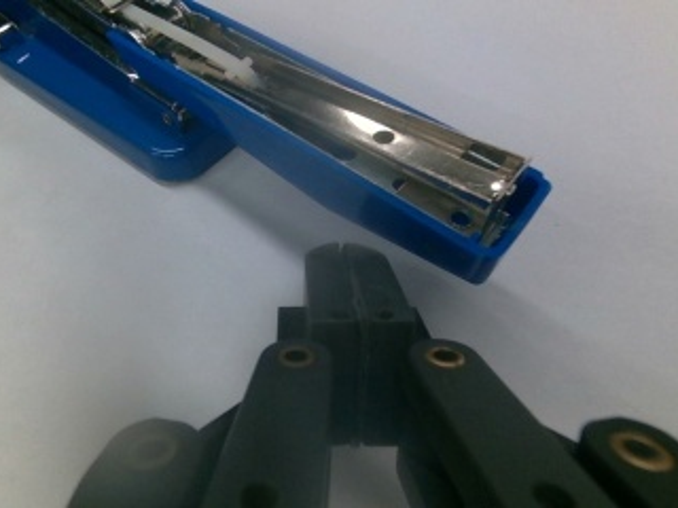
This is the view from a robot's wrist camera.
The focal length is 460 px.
Operator: Which sits further from the lens, the spot at pixel column 268, row 164 or the spot at pixel column 346, row 462?
a. the spot at pixel column 268, row 164
b. the spot at pixel column 346, row 462
Robot: a.
Operator: The stapler at column 329, row 117 — depth?
a. 10 cm
b. 5 cm
Robot: a.
Operator: Please tell me the depth of the spot at pixel column 109, row 233 as seen from the camera.
a. 12 cm
b. 18 cm
c. 26 cm
Robot: a.
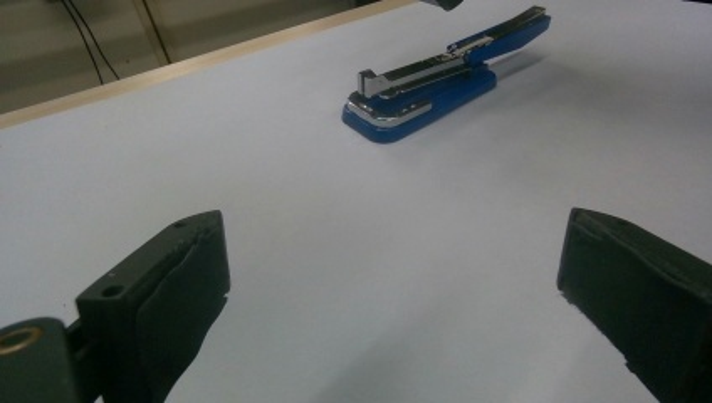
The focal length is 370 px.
Operator: Which sits further from the lens, the spot at pixel column 516, row 261 or the stapler at column 435, row 83?
a. the stapler at column 435, row 83
b. the spot at pixel column 516, row 261
Robot: a.
Operator: The spot at pixel column 430, row 254 — depth?
a. 19 cm
b. 96 cm
c. 56 cm
d. 32 cm
Robot: a.
Operator: Please tell me the depth of the spot at pixel column 422, row 36 as seen from the camera.
a. 27 cm
b. 60 cm
c. 40 cm
Robot: c.
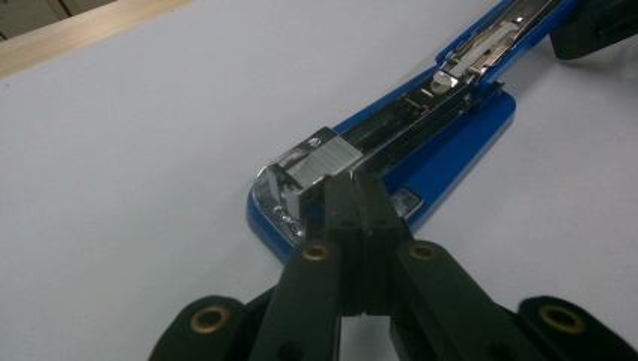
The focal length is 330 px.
Operator: Which sits further from the lens, the blue stapler at column 422, row 142 or the spot at pixel column 47, row 131?
a. the blue stapler at column 422, row 142
b. the spot at pixel column 47, row 131
Robot: b.
Operator: The spot at pixel column 483, row 199 — depth?
a. 14 cm
b. 22 cm
Robot: a.
Operator: Please tell me the depth of the spot at pixel column 590, row 155 as seen from the camera.
a. 15 cm
b. 8 cm
Robot: a.
